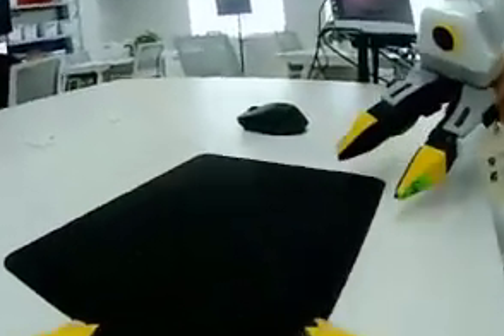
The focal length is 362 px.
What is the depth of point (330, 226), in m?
0.244
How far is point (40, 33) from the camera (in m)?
5.100
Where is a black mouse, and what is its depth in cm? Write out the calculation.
Position in the image: (273, 119)
Endpoints: (237, 119), (307, 119)
Span in the image = 307 - 237 = 70 px
Actual span ≈ 9.9 cm
Depth = focal length · actual span / span in the image = 362 · 9.9 / 70 = 51.2 cm
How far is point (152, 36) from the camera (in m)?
4.291
